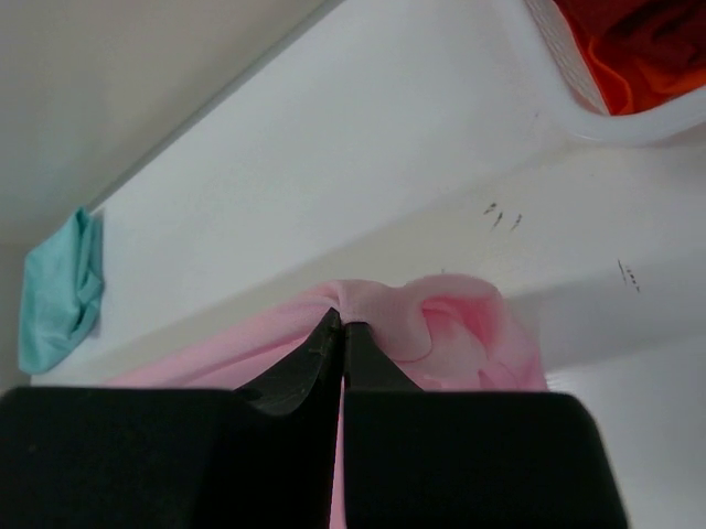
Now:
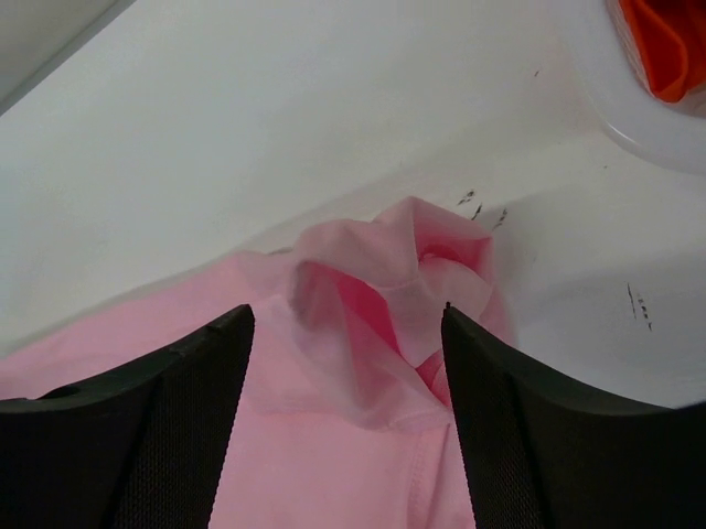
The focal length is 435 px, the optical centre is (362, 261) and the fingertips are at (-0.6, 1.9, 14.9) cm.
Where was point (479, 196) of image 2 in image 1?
[499, 207]
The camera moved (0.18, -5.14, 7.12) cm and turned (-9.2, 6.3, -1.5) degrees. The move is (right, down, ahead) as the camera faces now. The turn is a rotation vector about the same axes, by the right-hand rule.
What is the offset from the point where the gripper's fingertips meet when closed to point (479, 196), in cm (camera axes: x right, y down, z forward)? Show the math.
Match in image 1: (499, 207)
Lens distortion: small
Corrected for the turn = (499, 207) rotated by (9.2, -6.3, 1.5) degrees = (454, 140)
Parallax in y = 140 − 196 = -56 px
Pixels from centre = 140 − 261 = -121 px
Depth = (focal length × move down − pixels from centre × move ahead) / parallax = (435 × (-5.14) − (-121) × 7.12) / (-56) = (-2235.9 − (-861.52)) / (-56) = -1374.38 / (-56) = 24.5 cm
Right of the camera = (x − centre x) × depth / focal length = (479 − 362) × 24.5 / 435 = 6.6 cm
Down from the camera = (y − centre y) × depth / focal length = (196 − 261) × 24.5 / 435 = -3.7 cm
Offset = (right, down, depth) − fingertips = (6.6, -3.7, 24.5) − (-0.6, 1.9, 14.9) = (7.2, -5.6, 9.6) cm
Between the fingers? no
